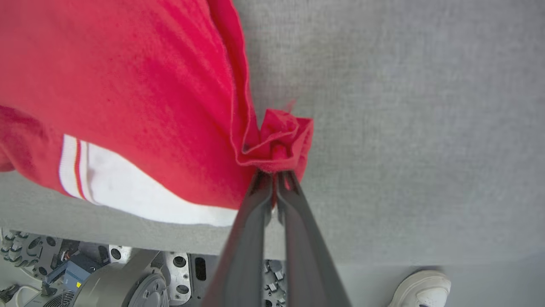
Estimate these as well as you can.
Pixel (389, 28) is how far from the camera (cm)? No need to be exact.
About 10 cm

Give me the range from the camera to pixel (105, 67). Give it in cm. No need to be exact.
About 11 cm

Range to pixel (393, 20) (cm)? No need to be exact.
About 10 cm

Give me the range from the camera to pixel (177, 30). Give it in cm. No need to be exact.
About 11 cm

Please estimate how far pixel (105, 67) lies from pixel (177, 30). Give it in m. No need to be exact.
About 0.05 m

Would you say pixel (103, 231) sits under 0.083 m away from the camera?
No

